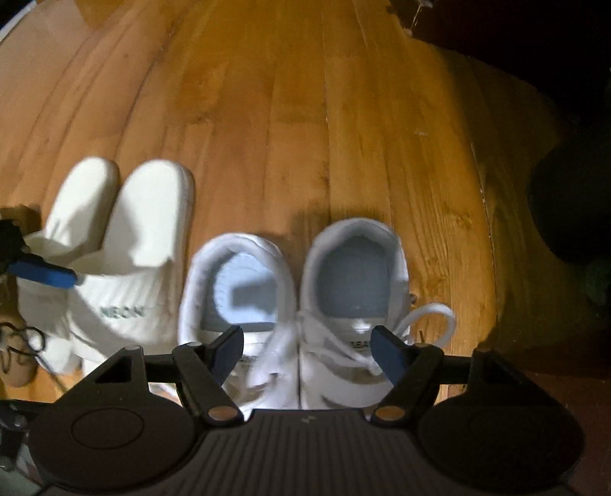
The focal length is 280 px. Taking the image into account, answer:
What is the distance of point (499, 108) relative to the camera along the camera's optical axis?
356mm

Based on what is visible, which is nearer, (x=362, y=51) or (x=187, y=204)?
(x=187, y=204)

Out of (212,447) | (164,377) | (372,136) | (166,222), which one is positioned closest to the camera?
(212,447)

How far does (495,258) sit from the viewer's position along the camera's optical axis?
11.90 inches

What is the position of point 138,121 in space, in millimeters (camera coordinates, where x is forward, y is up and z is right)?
(306, 202, -236)

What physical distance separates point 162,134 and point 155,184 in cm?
9.7

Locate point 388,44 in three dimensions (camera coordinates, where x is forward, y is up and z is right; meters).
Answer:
(0.362, 0.377, 0.135)

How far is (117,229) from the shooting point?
0.824 ft

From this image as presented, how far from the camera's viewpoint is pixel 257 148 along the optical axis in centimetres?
30.7

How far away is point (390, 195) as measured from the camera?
0.31 m

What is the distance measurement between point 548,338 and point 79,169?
0.66 m

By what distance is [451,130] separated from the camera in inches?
13.13

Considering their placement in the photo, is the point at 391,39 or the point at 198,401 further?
the point at 391,39

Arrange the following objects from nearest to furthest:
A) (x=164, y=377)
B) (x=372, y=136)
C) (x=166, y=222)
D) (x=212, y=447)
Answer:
(x=212, y=447), (x=164, y=377), (x=166, y=222), (x=372, y=136)

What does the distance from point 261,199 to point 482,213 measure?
273 millimetres

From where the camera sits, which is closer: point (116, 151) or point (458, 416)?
point (458, 416)

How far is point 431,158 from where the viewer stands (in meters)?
0.32

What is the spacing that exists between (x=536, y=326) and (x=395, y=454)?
15.01 inches

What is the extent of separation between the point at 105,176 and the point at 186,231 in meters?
0.14

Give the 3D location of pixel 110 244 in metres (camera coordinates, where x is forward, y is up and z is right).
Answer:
(0.249, 0.024, -0.209)

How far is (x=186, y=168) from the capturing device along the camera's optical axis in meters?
0.29

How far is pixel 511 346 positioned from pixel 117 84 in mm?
693

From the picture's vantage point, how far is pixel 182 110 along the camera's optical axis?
31.2 cm
